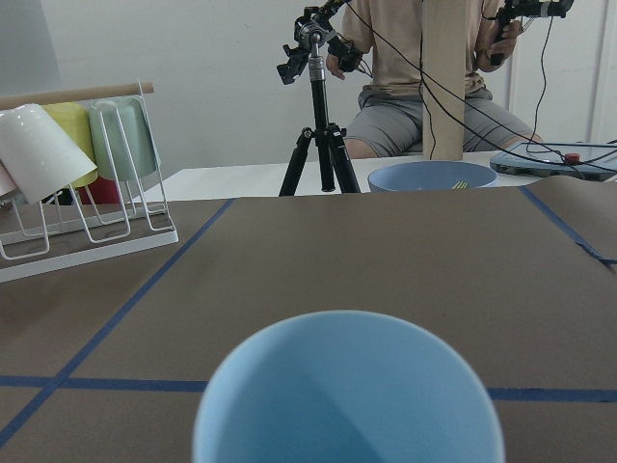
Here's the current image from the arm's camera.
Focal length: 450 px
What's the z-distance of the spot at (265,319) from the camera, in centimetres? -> Somewhere near 34.7 cm.
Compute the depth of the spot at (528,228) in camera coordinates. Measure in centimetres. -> 46.5 cm from the camera.
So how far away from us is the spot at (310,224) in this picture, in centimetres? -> The spot at (310,224) sits about 53.1 cm away.
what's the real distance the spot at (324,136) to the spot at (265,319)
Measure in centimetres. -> About 38.9 cm apart.
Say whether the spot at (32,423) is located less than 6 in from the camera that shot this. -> Nope.
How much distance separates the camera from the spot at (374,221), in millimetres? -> 522 mm from the camera.
